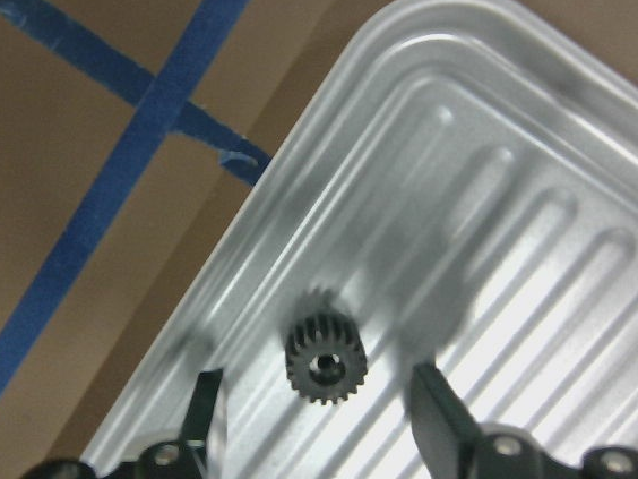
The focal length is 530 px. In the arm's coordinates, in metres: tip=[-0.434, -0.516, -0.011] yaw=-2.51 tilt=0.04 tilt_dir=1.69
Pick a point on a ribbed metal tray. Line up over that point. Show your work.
Ribbed metal tray: pixel (450, 187)
Spot straight below the gripper: (317, 396)
Error right in the image ≈ 0.036 m
Error up in the image ≈ 0.064 m
Image right, in the arm's axes = (cos(yaw), sin(yaw)) = (cos(-2.51), sin(-2.51)) = (-0.807, -0.590)
Image up, in the arm's axes = (-sin(yaw), cos(yaw)) = (0.590, -0.807)
Move = error right × image right + error up × image up = 0.036 × (-0.807, -0.590) + 0.064 × (0.590, -0.807) = (0.009, -0.073) m
New position = tip + move = (-0.434, -0.516) + (0.009, -0.073) = (-0.425, -0.589) m
Distance to move = √(0.009² + (-0.073)²) = 0.074 m
Lined up before the move (within 0.02 m)? 0.074 ≥ 0.02, so no
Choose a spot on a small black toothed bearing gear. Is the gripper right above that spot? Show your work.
Small black toothed bearing gear: pixel (325, 349)
Spot straight below the gripper: (317, 396)
Error right in the image ≈ 0.002 m
Error up in the image ≈ 0.022 m
Image right, in the arm's axes = (cos(yaw), sin(yaw)) = (cos(-2.51), sin(-2.51)) = (-0.807, -0.590)
Image up, in the arm's axes = (-sin(yaw), cos(yaw)) = (0.590, -0.807)
Move = error right × image right + error up × image up = 0.002 × (-0.807, -0.590) + 0.022 × (0.590, -0.807) = (0.011, -0.019) m
New position = tip + move = (-0.434, -0.516) + (0.011, -0.019) = (-0.423, -0.535) m
Distance to move = √(0.011² + (-0.019)²) = 0.022 m
Lined up (within 0.02 m)? 0.022 ≥ 0.02, so no
